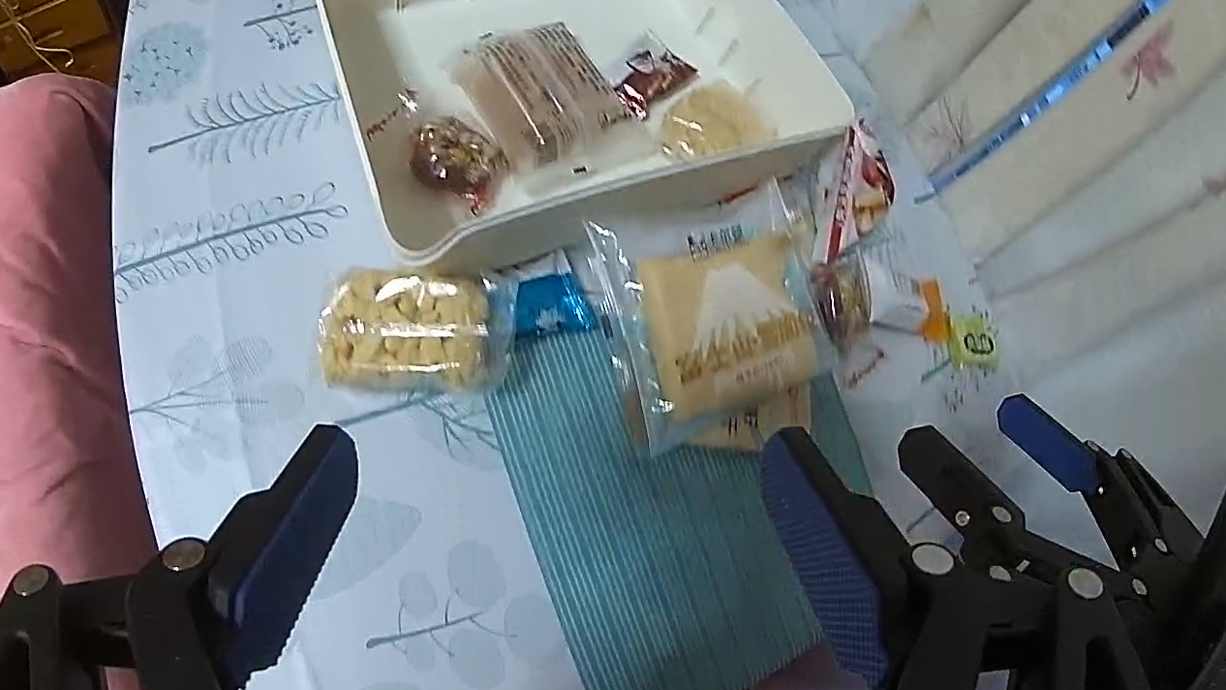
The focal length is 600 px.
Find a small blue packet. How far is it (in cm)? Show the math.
Position in the image: (547, 303)
Endpoints: (516, 298), (582, 289)
Size in the image = sqrt((582 - 516)^2 + (298 - 289)^2) = 67 px
Real size: about 4.0 cm
Depth = focal length * real size / size in the image = 600 * 4.0 / 67 = 35.8 cm
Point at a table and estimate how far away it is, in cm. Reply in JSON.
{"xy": [217, 162], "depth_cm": 34.8}
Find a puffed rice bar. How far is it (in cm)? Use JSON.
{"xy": [403, 332], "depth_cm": 29.8}
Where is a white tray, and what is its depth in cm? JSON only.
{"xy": [737, 2], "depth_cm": 42.8}
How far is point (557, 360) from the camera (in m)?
0.35
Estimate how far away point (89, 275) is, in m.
0.49
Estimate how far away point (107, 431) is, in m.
0.44
